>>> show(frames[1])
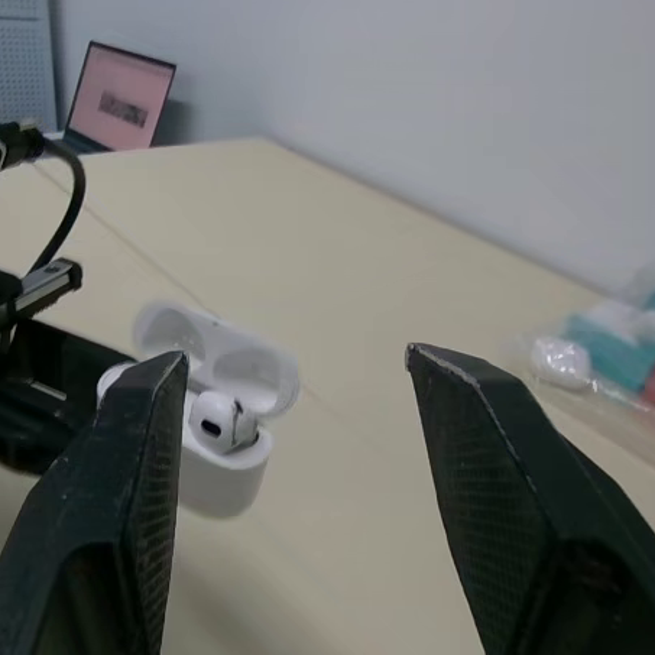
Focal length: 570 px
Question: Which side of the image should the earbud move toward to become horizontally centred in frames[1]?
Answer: right

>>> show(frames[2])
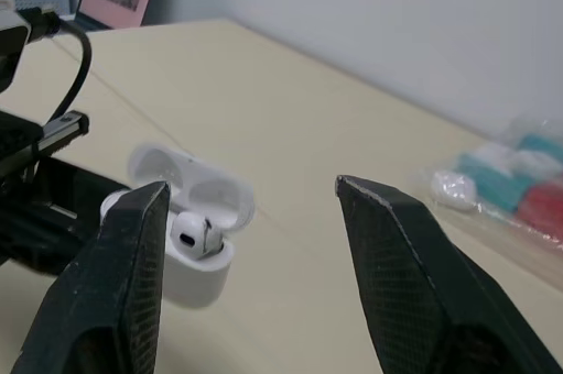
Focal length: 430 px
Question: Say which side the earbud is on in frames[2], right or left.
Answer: left

